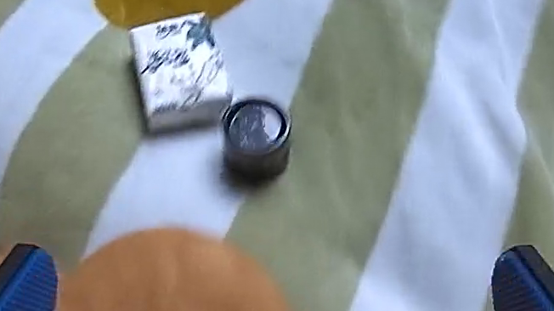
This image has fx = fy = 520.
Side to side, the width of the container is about 3.4 centimeters.
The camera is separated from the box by 28.3 centimeters.
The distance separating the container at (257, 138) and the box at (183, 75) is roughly 5.8 centimeters.
